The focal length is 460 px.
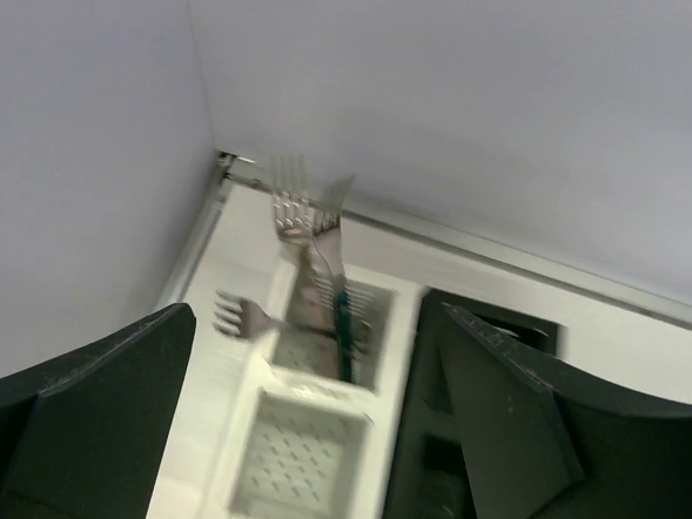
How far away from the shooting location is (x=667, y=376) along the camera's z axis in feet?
1.571

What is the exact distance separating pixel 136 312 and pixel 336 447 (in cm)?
22.8

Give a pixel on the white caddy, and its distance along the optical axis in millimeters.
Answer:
[302, 455], 398 millimeters

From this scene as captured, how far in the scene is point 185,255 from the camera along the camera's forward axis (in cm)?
49.1

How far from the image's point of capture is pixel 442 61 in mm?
330

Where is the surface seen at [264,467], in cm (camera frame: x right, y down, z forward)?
(-7.0, 18.0, 39.2)

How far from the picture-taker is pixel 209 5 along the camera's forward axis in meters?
0.342

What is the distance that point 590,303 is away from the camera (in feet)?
1.640

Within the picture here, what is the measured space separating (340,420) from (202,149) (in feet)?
1.029

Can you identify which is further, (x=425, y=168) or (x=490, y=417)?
(x=425, y=168)

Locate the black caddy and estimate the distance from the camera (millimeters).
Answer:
(425,443), 301 millimeters

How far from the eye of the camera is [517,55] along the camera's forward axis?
0.309 m

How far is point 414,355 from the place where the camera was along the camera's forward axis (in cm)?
32.2

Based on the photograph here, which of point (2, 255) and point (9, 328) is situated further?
point (9, 328)

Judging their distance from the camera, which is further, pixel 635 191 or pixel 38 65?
pixel 635 191

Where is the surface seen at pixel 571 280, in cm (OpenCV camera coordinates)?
(24.9, 2.3, 51.2)

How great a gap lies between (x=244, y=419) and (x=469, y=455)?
20.4 centimetres

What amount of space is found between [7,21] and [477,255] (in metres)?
0.441

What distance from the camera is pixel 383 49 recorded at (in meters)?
0.334
